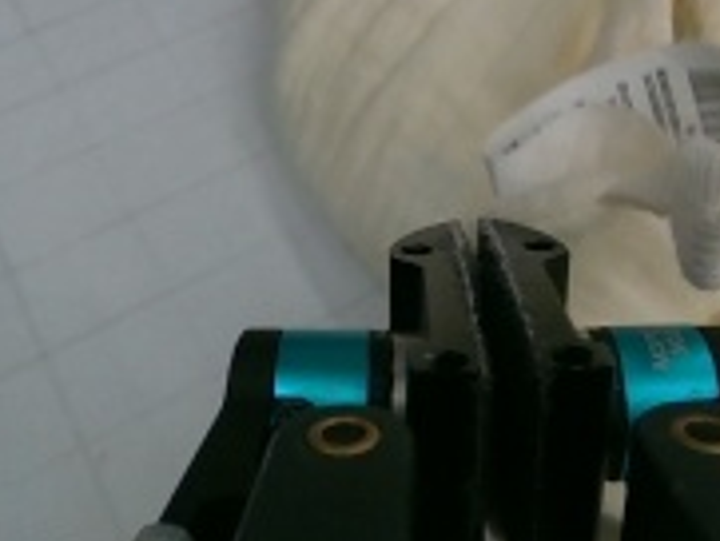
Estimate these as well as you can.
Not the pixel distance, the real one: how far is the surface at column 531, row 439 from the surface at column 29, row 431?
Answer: I get 9.8 centimeters.
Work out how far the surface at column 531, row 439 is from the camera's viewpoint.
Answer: Maybe 7.8 centimeters.
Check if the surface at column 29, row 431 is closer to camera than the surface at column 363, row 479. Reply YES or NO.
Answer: NO
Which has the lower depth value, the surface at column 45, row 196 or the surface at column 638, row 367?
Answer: The surface at column 638, row 367 is nearer.
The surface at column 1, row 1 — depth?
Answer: It's roughly 20.1 centimeters from the lens.
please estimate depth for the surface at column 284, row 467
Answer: The surface at column 284, row 467 sits about 6.6 centimeters away.
